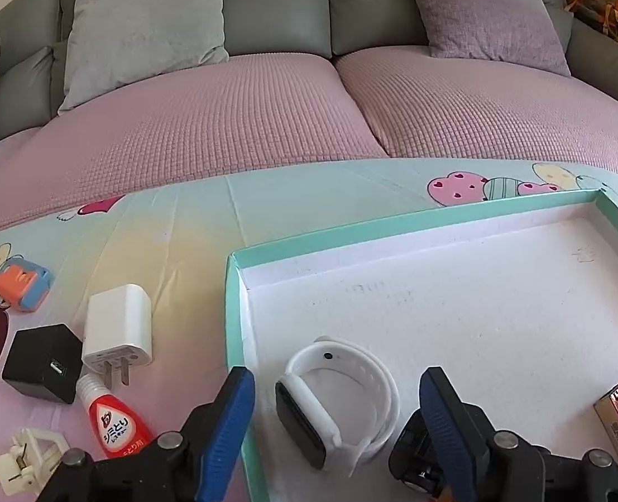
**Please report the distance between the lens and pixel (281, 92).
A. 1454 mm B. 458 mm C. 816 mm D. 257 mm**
B

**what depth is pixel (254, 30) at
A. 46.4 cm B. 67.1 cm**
B

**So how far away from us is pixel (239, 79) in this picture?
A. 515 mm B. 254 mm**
A

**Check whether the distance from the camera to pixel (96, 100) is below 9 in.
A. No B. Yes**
A

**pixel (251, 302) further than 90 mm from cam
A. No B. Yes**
B

